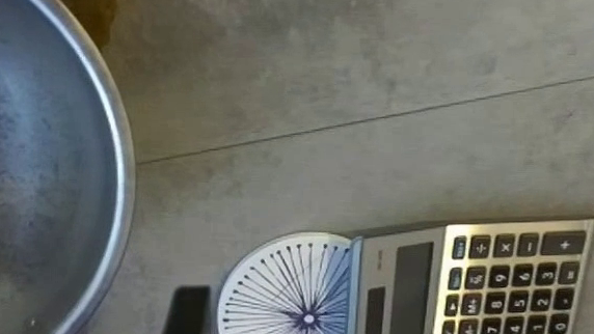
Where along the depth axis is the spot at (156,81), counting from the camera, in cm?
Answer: Somewhere near 38.1 cm.
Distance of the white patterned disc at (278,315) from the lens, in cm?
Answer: 42.8 cm.
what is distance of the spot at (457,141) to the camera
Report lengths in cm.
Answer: About 41.2 cm.
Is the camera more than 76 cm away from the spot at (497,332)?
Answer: No.
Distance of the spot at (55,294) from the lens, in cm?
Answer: Close to 33.4 cm.
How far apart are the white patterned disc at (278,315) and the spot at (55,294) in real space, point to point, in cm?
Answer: The distance is about 13.8 cm.
